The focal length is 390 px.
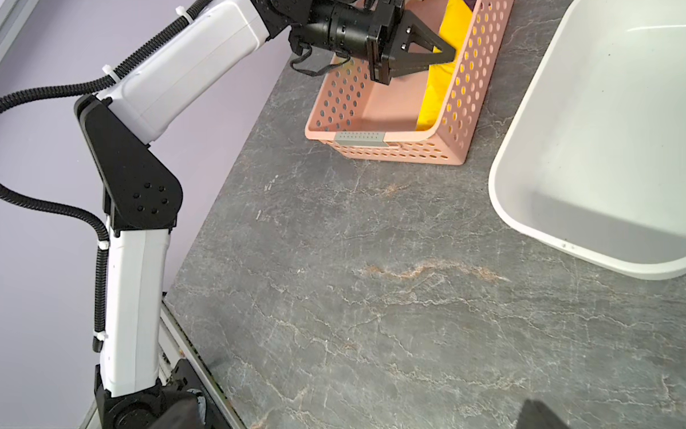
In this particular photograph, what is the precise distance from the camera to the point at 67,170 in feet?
2.153

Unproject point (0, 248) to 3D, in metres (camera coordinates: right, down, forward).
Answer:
(-0.546, 0.050, 0.639)

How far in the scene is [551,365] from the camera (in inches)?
12.42

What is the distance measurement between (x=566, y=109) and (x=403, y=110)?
0.695ft

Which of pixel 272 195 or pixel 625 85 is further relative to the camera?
pixel 272 195

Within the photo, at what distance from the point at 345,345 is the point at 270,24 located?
0.352 meters

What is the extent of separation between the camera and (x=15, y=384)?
0.699 m

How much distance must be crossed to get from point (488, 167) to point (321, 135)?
20.6 centimetres

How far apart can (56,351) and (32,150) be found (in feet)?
1.128

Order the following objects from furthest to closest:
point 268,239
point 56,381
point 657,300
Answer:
point 56,381
point 268,239
point 657,300

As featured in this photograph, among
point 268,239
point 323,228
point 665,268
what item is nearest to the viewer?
point 665,268

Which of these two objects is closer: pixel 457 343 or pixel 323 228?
pixel 457 343

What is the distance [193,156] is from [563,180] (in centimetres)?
64.2

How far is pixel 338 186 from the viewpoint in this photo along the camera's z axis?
56.3 cm

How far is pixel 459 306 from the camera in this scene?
383mm

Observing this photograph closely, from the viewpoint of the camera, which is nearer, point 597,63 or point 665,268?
point 665,268

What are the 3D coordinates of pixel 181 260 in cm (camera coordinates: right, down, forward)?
(-32.2, 8.6, 79.2)

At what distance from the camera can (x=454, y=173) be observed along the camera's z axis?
0.442 m

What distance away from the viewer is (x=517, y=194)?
1.154ft

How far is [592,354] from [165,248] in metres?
0.417

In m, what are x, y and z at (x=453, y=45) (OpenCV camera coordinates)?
(0.141, -0.202, 0.479)

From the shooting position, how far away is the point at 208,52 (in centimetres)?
39.9

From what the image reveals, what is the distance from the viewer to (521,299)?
34.8 cm
